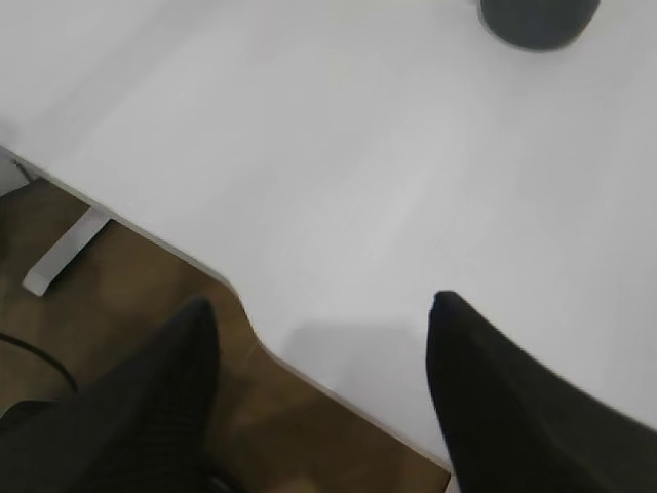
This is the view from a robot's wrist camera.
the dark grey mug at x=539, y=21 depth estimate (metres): 0.359
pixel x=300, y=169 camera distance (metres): 0.333
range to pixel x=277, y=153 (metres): 0.340
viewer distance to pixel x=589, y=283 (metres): 0.293
